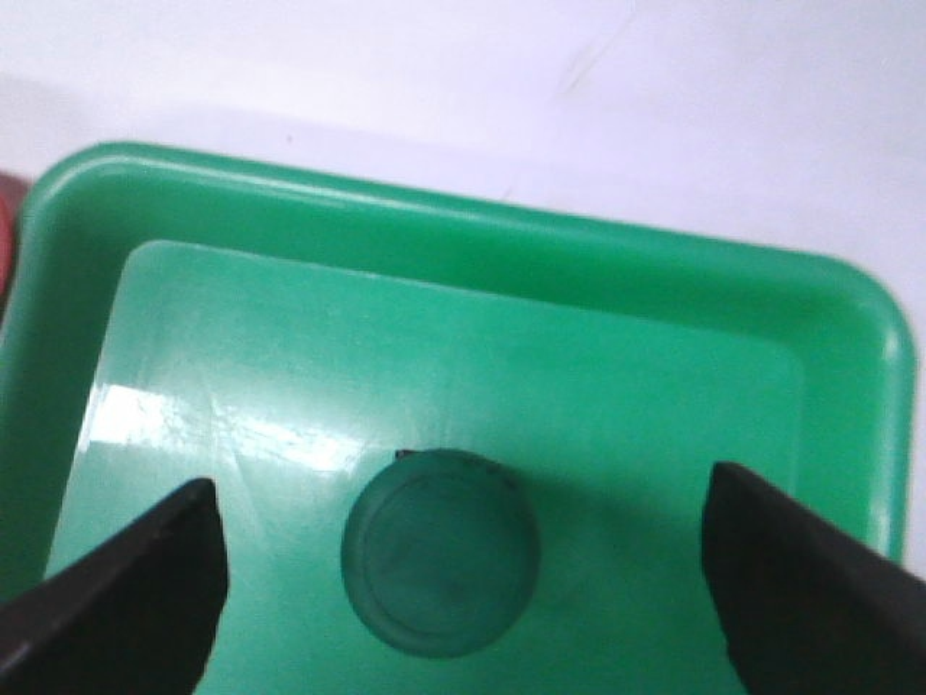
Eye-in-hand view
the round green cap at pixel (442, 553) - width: 40 mm
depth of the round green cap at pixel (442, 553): 141 mm
